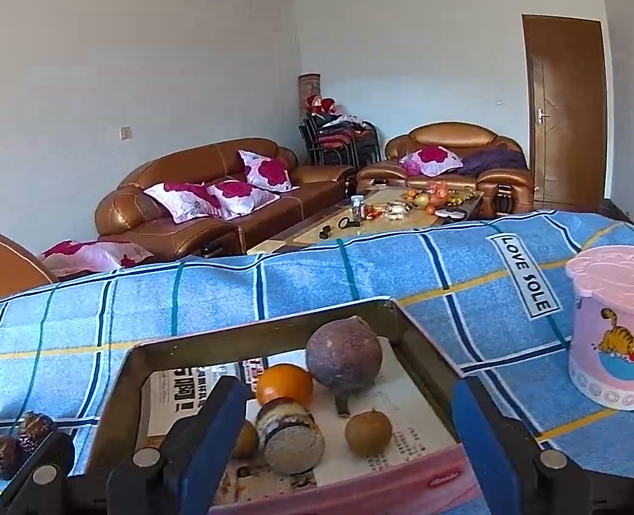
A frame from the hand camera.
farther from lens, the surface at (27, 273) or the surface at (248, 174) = The surface at (248, 174).
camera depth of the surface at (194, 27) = 9.1 feet.
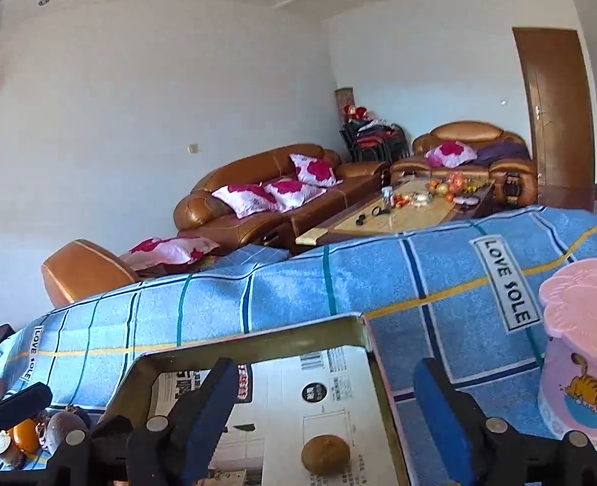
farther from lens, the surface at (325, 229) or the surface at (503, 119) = The surface at (503, 119).
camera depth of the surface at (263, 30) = 10.1 feet.
